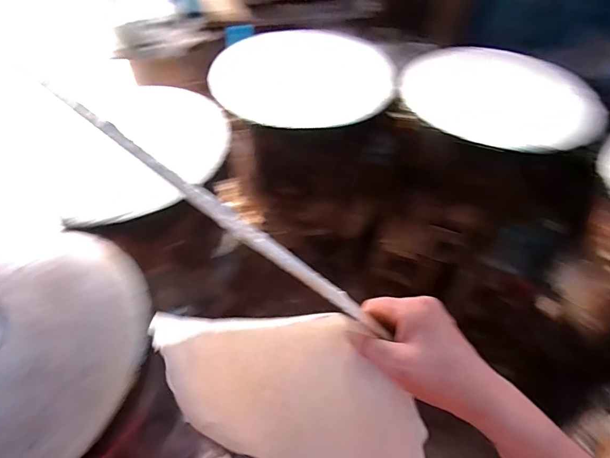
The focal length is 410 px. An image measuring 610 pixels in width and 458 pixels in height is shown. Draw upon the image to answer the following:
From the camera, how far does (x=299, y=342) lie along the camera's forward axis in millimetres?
386

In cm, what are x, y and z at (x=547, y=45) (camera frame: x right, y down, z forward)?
(62.3, -47.0, 105.1)

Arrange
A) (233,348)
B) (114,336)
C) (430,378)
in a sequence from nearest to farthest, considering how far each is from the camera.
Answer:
(430,378), (233,348), (114,336)

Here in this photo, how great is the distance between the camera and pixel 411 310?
309 mm

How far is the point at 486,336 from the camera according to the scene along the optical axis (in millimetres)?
1106

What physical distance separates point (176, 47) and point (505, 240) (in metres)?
0.94

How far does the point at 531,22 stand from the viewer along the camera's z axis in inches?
41.68

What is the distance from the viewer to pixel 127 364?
0.50m

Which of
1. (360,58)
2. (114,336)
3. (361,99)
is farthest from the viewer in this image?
(360,58)

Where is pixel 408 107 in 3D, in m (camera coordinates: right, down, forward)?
(0.212, -0.248, 0.835)

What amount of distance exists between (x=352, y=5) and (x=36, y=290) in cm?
102.0

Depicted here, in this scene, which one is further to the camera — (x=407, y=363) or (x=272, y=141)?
(x=272, y=141)

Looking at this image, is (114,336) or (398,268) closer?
(114,336)

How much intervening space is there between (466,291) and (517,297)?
0.13 m

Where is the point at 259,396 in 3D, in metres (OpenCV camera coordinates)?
(-0.054, 0.196, 0.475)

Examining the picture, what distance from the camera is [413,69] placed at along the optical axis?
0.91 meters

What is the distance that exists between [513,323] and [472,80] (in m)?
0.60

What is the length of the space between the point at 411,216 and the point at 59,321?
0.77 metres

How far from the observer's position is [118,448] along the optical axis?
51.4 centimetres

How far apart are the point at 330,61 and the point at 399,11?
12.97 inches

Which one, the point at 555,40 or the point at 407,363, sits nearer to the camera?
the point at 407,363

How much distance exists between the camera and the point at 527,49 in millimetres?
1079

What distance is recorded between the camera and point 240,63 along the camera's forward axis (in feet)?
3.00
